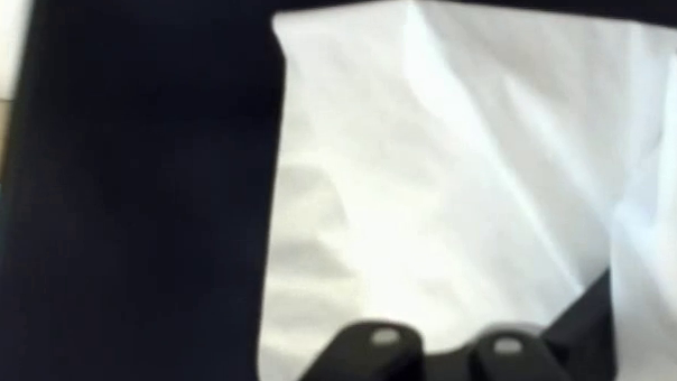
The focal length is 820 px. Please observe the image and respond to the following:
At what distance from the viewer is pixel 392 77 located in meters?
0.18

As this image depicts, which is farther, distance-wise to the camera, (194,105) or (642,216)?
(194,105)

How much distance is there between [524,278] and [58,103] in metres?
0.10

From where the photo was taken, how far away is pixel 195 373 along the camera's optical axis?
193mm

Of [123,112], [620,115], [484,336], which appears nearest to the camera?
[484,336]

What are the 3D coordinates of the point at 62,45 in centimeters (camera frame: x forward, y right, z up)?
(17.9, -5.4, 2.9)

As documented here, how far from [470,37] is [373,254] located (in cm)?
5.2

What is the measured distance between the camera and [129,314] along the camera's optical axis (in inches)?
7.44

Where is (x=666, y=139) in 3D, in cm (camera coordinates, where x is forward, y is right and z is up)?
(14.7, 6.1, 1.0)

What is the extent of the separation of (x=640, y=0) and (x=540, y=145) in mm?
58

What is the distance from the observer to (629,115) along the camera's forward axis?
0.16 metres

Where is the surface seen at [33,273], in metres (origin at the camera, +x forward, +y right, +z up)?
(0.185, -0.062, -0.018)

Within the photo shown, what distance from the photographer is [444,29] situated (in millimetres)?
171

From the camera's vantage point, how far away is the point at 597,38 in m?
0.16

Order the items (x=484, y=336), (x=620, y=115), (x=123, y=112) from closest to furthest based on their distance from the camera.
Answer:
(x=484, y=336) → (x=620, y=115) → (x=123, y=112)

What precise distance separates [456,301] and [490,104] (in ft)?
0.14

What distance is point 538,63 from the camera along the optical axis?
166 mm

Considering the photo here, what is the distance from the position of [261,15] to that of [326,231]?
49 mm

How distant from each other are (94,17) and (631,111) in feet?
0.36

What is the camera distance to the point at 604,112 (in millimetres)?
161

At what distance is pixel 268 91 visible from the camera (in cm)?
18.6

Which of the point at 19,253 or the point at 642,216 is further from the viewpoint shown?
the point at 19,253

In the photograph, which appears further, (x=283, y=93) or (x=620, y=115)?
(x=283, y=93)
